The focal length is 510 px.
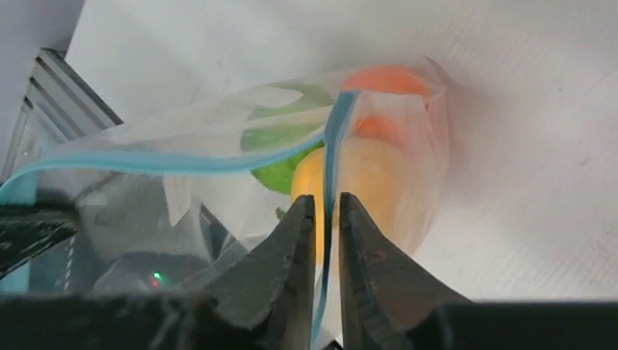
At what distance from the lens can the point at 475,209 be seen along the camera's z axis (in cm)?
34.7

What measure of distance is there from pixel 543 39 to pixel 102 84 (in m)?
0.467

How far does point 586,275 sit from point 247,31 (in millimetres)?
327

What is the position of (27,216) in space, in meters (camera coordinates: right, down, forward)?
(-0.099, 0.014, 0.181)

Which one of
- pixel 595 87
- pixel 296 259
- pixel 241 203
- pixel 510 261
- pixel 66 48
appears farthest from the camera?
pixel 66 48

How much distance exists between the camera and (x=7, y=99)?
667 mm

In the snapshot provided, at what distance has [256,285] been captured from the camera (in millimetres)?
83

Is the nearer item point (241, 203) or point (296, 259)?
point (296, 259)

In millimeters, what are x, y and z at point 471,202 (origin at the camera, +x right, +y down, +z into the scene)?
(112, 18, 349)

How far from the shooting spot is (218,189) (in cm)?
48.4

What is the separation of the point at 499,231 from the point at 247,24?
274 mm

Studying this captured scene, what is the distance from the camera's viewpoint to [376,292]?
3.06 inches

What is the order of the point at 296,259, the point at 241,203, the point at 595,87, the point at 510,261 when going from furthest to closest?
the point at 241,203, the point at 510,261, the point at 595,87, the point at 296,259

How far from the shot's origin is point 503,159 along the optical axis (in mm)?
334

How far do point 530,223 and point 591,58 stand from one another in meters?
0.111

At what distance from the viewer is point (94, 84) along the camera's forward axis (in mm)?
584

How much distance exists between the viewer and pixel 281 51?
42.5cm

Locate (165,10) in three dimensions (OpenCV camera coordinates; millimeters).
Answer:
(-146, -168, 506)

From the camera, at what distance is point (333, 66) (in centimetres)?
39.8

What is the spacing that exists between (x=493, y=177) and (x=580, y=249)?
0.069 m

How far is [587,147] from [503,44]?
0.281 feet

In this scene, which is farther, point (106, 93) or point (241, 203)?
point (106, 93)

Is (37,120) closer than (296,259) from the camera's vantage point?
No
